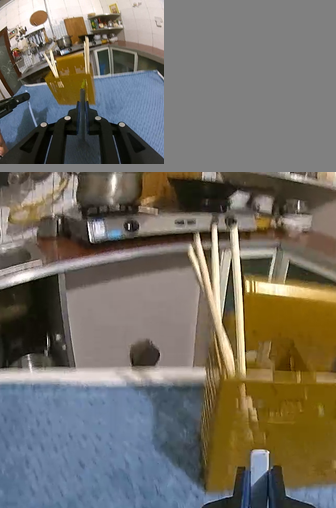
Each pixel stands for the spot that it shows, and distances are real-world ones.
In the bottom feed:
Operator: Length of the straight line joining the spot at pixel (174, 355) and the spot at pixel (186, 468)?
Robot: Roughly 109.2 cm.
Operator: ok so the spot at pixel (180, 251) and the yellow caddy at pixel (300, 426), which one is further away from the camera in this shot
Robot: The spot at pixel (180, 251).
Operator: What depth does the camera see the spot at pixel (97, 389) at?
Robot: Roughly 38.3 cm.
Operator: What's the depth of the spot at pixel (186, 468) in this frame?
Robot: Roughly 28.2 cm.
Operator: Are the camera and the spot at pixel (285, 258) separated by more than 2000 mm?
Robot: No.
